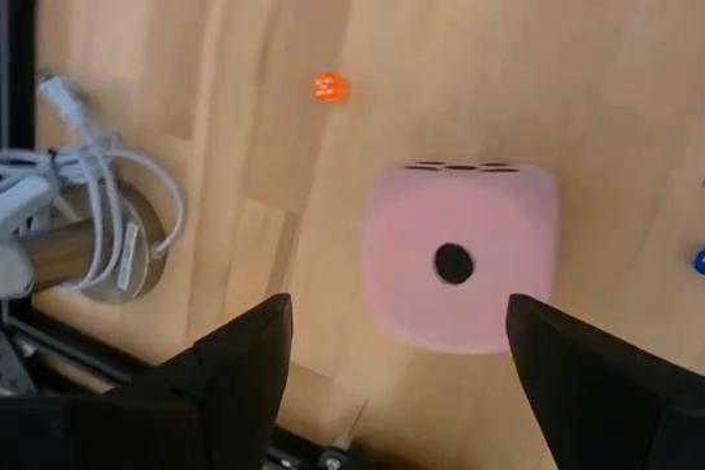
<question>Sliding a ruler held flat across the picture from its bottom edge upward, which of the orange die at (330,90) or the pink die at (496,233) does the ruler reach first?</question>
<answer>the pink die</answer>
<question>If the orange die at (330,90) slid into the pink die at (496,233), which way would the pink die at (496,233) get knocked from the camera's view, right or left?</question>
<answer>right</answer>
<question>If the image's left-right axis were reversed, which side of the pink die at (496,233) would the orange die at (330,90) be on: left or right?</question>
<answer>right</answer>
<question>Towing the orange die at (330,90) and the pink die at (496,233) away from the lens together, is the pink die at (496,233) the trailing one?</question>
<answer>yes</answer>
<question>Reading the photo as a north-up map, which of the orange die at (330,90) or the pink die at (496,233) would you reach first when walking in from its southern edge?</question>
<answer>the pink die</answer>
<question>At a constant speed, which of the pink die at (496,233) or the orange die at (330,90) would the camera reach sooner if heading straight for it?</question>
<answer>the pink die</answer>
